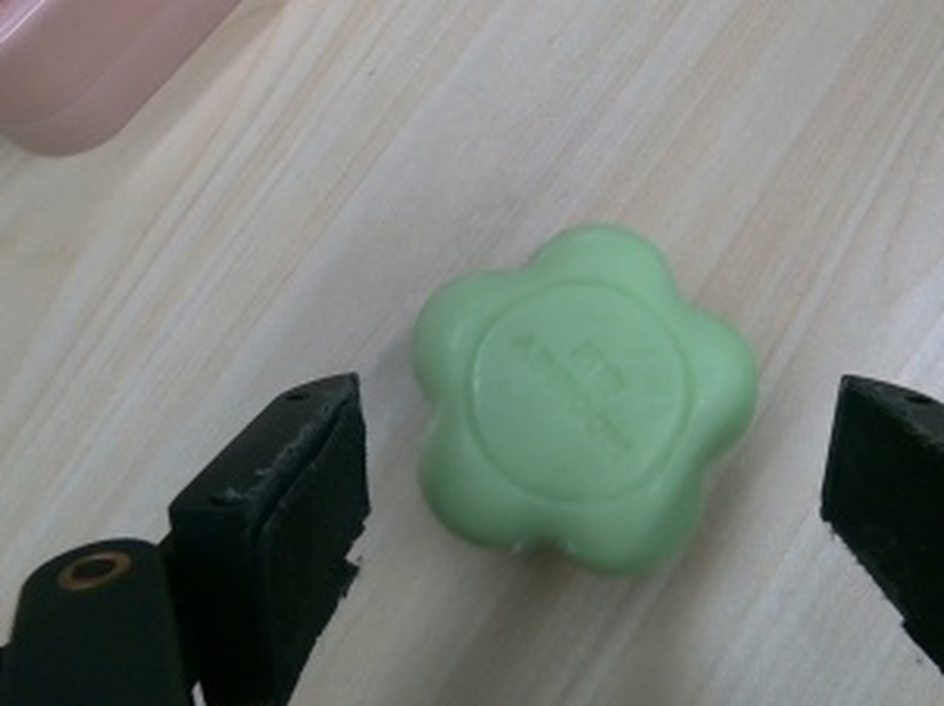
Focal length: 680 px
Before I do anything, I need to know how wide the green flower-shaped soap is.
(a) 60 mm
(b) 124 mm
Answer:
(a)
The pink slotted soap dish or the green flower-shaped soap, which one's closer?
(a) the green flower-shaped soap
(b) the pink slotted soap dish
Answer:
(a)
